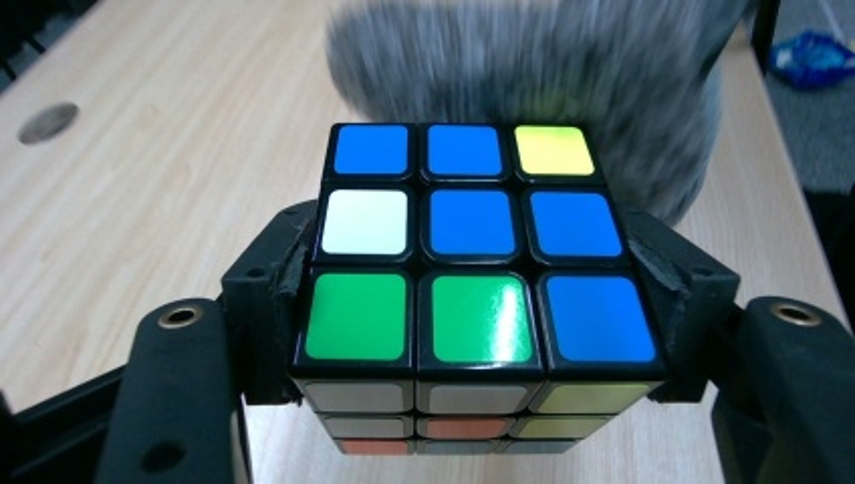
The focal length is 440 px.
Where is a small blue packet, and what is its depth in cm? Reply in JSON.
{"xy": [811, 61], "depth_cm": 116.5}
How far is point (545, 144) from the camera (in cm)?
9.4
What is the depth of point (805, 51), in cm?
119.0
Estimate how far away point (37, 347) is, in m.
0.233
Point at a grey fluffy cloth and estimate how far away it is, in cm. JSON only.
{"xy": [601, 65], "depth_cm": 9.4}
